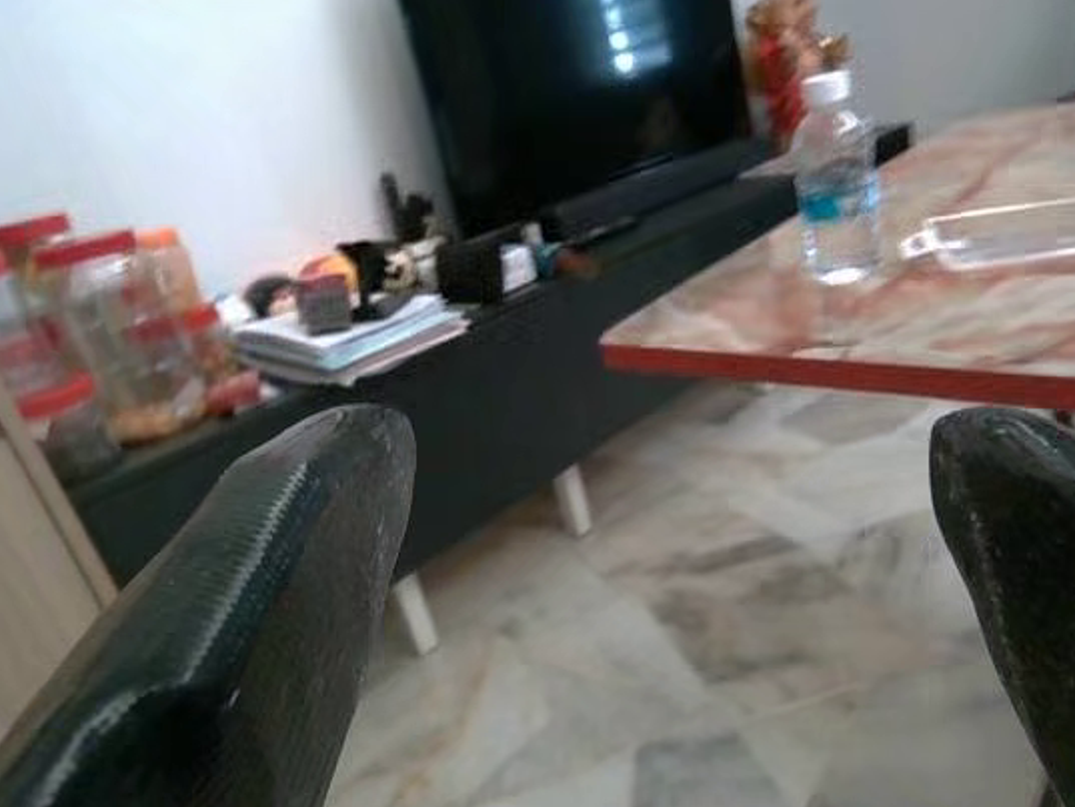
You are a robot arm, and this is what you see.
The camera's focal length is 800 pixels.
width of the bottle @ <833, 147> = 49 millimetres
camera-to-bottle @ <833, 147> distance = 494 millimetres
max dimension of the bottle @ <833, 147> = 131 millimetres
